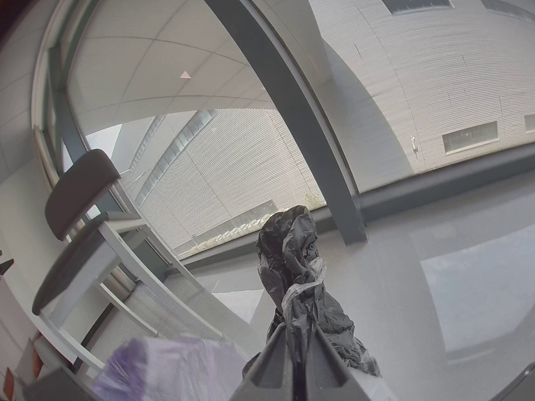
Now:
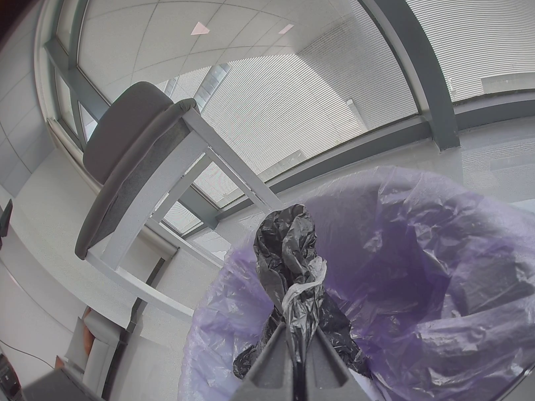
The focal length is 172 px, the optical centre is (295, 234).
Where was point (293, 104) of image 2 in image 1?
[223, 188]
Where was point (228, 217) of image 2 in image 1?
[175, 275]
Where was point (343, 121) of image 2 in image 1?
[266, 207]
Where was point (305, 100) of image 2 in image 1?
[232, 185]
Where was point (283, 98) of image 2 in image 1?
[215, 181]
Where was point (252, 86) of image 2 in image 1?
[190, 167]
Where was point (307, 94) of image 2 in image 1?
[234, 181]
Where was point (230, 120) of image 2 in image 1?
[174, 192]
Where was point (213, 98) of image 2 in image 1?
[161, 170]
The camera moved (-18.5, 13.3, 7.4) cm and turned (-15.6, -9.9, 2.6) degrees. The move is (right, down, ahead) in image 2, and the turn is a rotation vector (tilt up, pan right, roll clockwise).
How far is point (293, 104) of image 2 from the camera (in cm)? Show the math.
Match in image 1: (223, 188)
Lens distortion: too large to triangulate
Estimated depth ≈ 54.8 cm
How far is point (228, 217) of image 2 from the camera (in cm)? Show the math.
Match in image 1: (175, 275)
Lens distortion: too large to triangulate
Estimated depth ≈ 123.4 cm
